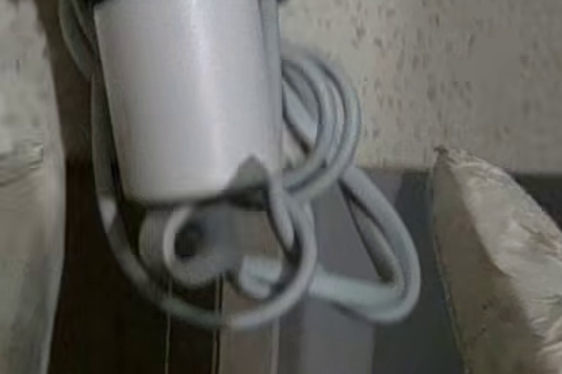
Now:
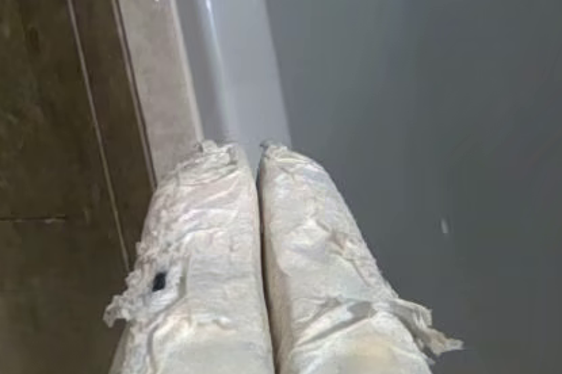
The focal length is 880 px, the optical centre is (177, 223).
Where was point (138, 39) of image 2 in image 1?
out of view
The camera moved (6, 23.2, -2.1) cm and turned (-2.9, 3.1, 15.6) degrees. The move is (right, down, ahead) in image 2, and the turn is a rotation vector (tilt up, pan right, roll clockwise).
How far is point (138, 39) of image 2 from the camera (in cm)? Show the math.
In image 1: out of view, so can't triangulate
Depth by eye ≈ 59.8 cm
